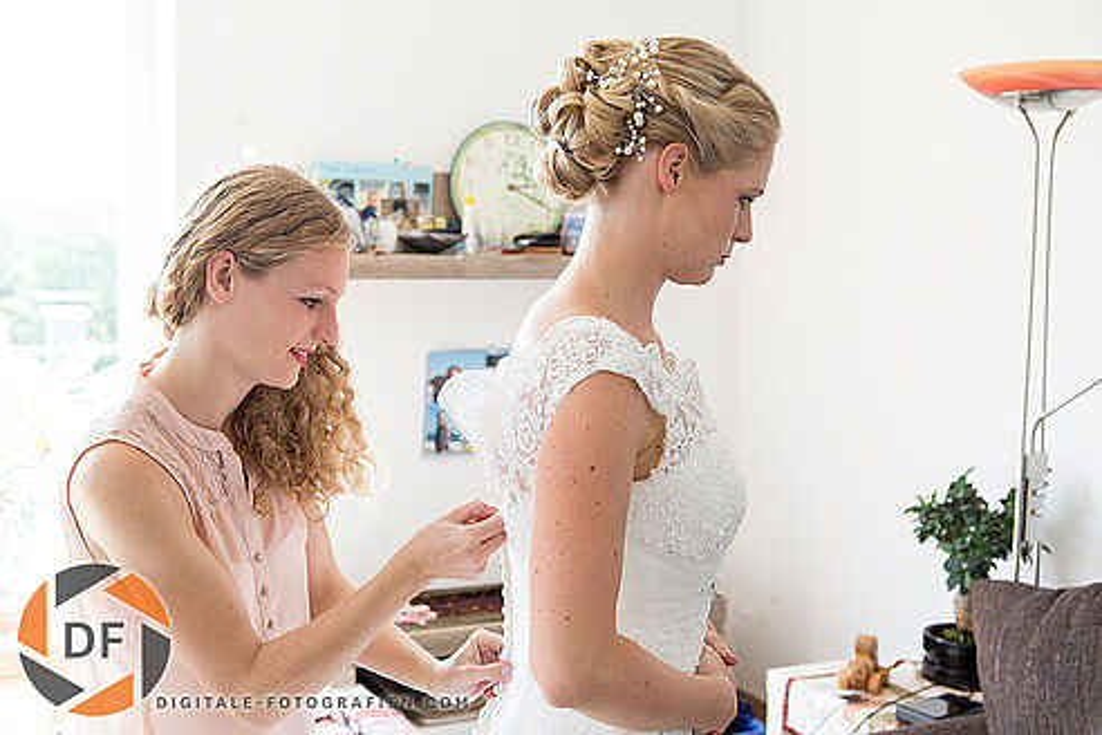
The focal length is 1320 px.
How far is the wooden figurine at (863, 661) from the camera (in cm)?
315.6
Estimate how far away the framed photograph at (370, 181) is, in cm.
362.9
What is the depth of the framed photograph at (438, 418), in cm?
383.2
